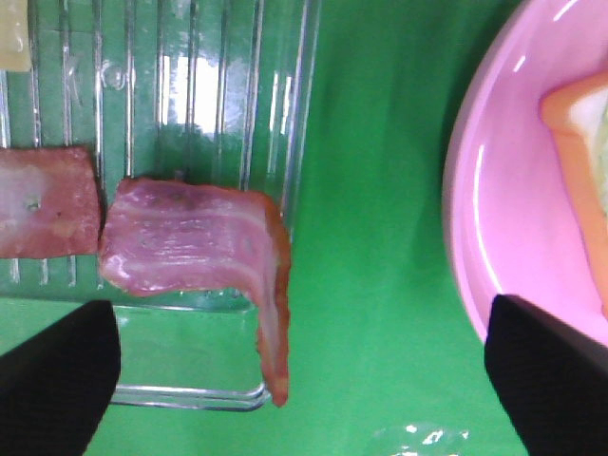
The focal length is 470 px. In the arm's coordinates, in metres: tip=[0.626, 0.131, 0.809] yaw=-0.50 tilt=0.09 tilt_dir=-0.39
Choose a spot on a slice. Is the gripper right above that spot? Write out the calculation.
Slice: pixel (49, 199)
Where the gripper would land: (282, 220)
Error right in the image ≈ -0.088 m
Error up in the image ≈ 0.010 m
Image right, in the arm's axes = (cos(yaw), sin(yaw)) = (cos(-0.50), sin(-0.50)) = (0.878, -0.479)
Image up, in the arm's axes = (-sin(yaw), cos(yaw)) = (0.479, 0.878)
Move = error right × image right + error up × image up = -0.088 × (0.878, -0.479) + 0.010 × (0.479, 0.878) = (-0.072, 0.051) m
Target = tip + move = (0.626, 0.131) + (-0.072, 0.051) = (0.554, 0.182) m
Distance to move = √((-0.072)² + 0.051²) = 0.088 m
Lined up (within 0.02 m)? 0.088 ≥ 0.02, so no
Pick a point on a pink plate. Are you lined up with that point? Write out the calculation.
Pink plate: pixel (514, 241)
Where the gripper would land: (282, 220)
Error right in the image ≈ 0.096 m
Error up in the image ≈ -0.008 m
Image right, in the arm's axes = (cos(yaw), sin(yaw)) = (cos(-0.50), sin(-0.50)) = (0.878, -0.479)
Image up, in the arm's axes = (-sin(yaw), cos(yaw)) = (0.479, 0.878)
Move = error right × image right + error up × image up = 0.096 × (0.878, -0.479) + (-0.008) × (0.479, 0.878) = (0.080, -0.053) m
Target = tip + move = (0.626, 0.131) + (0.080, -0.053) = (0.706, 0.078) m
Distance to move = √(0.080² + (-0.053)²) = 0.096 m
Lined up (within 0.02 m)? 0.096 ≥ 0.02, so no
